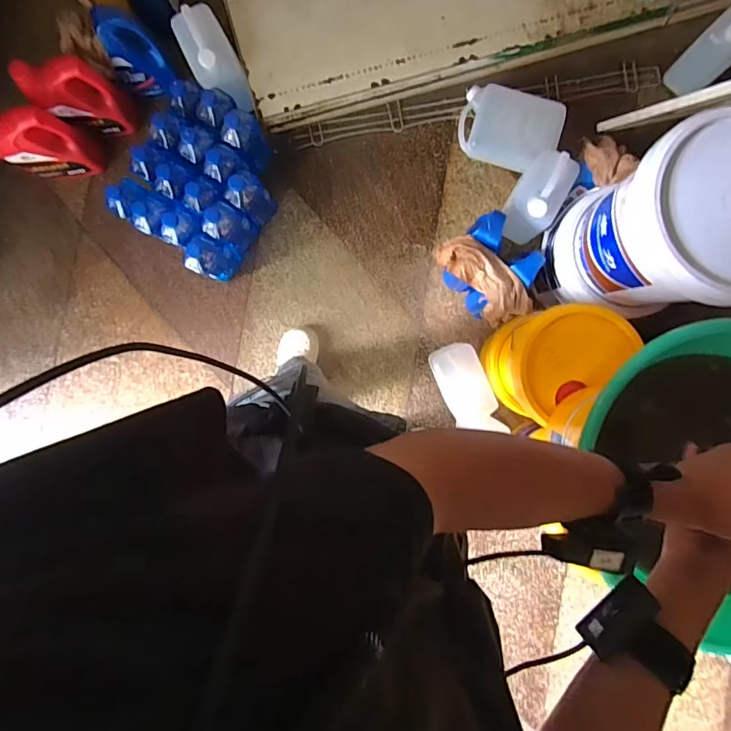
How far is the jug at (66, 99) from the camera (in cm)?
136.2
